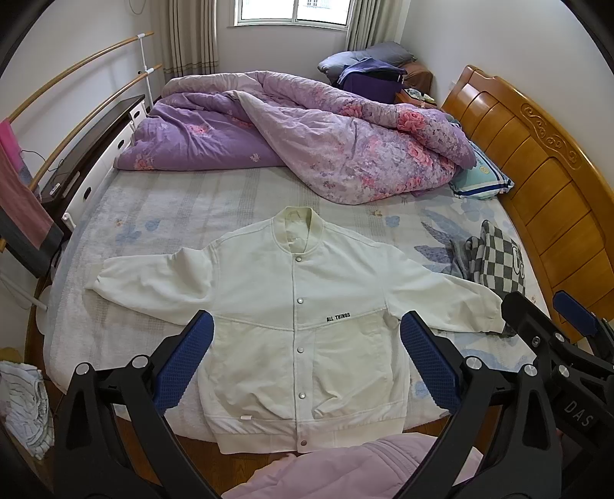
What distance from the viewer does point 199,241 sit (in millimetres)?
660

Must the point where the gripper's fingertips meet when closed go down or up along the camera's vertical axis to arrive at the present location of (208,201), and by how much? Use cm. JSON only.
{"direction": "up", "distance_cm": 18.4}

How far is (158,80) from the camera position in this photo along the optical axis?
202.1cm

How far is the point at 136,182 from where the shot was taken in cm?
76.8

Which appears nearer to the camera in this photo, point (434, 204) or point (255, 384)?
point (255, 384)

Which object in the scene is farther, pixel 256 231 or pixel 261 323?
pixel 256 231

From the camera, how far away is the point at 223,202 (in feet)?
2.48

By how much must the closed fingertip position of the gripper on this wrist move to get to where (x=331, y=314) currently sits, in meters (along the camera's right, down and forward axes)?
(0.060, 0.141, 0.445)

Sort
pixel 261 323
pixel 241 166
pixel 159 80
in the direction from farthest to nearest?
1. pixel 159 80
2. pixel 241 166
3. pixel 261 323

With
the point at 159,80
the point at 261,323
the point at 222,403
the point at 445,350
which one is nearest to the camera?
the point at 445,350

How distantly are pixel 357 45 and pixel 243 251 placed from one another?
297.8cm

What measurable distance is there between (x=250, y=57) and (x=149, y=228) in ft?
9.19

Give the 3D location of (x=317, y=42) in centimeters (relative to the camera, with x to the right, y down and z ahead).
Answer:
(11.8, -252.6, 212.7)

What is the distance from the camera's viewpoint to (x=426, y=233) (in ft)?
2.60

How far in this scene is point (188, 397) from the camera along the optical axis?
416mm

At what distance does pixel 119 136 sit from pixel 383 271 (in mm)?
2238

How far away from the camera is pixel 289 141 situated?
31.78 inches

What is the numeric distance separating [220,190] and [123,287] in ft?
1.53

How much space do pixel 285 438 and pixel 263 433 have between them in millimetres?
51

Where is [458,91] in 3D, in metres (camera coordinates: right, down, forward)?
(1.158, -1.176, 1.236)

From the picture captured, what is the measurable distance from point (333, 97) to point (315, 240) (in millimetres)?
779

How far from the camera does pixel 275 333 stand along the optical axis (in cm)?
53.6

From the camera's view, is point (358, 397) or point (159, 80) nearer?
point (358, 397)

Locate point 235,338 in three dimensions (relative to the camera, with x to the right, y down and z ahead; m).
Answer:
(-0.172, 0.224, 0.516)

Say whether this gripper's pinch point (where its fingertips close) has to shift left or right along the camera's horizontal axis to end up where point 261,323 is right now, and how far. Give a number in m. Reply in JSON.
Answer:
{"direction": "left", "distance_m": 0.112}

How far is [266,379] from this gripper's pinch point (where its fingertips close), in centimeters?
43.9

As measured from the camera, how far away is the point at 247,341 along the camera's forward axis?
1.694ft
